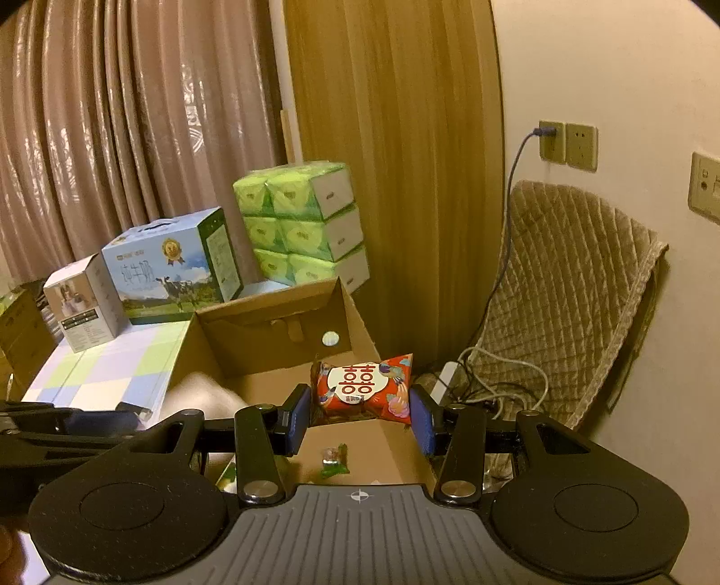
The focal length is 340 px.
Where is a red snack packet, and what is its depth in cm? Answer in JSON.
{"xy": [366, 389], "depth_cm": 14.0}
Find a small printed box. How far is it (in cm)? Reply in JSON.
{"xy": [173, 267], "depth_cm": 59.1}
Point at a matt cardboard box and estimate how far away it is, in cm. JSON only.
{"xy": [81, 293], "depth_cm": 54.6}
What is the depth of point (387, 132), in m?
0.66
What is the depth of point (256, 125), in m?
1.25
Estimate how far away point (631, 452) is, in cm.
48.8
